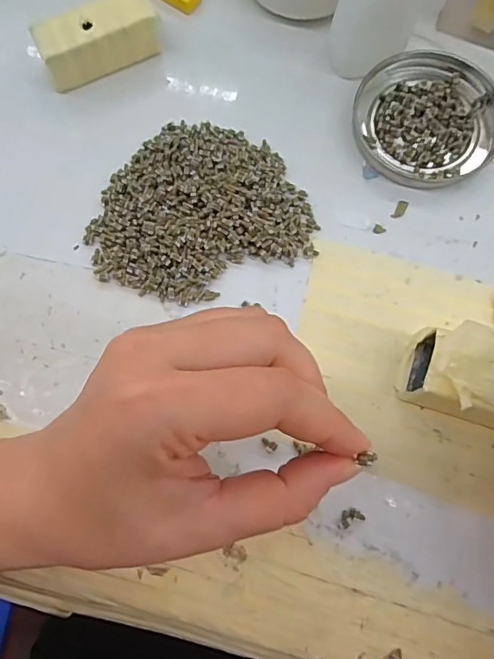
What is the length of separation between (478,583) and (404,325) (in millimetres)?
122

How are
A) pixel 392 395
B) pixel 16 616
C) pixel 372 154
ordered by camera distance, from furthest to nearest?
pixel 16 616 → pixel 372 154 → pixel 392 395

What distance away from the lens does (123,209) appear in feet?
0.836

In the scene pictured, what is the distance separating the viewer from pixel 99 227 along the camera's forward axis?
256mm

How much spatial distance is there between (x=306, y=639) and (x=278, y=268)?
6.92 inches

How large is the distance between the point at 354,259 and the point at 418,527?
135mm

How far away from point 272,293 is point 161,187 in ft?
0.268

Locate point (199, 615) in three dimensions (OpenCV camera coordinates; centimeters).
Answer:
(-2.1, 12.9, 21.4)

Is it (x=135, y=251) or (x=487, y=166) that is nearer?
(x=135, y=251)

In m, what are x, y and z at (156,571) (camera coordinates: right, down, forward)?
(-0.041, 0.110, 0.216)

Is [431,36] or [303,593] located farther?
[431,36]

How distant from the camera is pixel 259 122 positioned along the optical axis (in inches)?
11.00

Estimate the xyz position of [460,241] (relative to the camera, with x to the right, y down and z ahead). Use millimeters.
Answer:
(111, -46, 265)

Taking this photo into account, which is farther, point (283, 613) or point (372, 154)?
point (372, 154)

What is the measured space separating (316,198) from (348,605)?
20.1 cm

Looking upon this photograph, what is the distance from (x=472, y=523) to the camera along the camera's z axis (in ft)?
0.751

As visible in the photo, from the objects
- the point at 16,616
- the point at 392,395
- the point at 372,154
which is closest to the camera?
the point at 392,395

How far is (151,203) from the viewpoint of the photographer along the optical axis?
10.06 inches

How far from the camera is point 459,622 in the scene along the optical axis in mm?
218

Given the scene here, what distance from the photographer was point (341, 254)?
0.261 meters

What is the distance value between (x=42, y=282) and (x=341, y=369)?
0.161 metres

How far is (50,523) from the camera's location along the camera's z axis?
0.150 metres

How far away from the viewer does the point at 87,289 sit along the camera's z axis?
0.823 ft
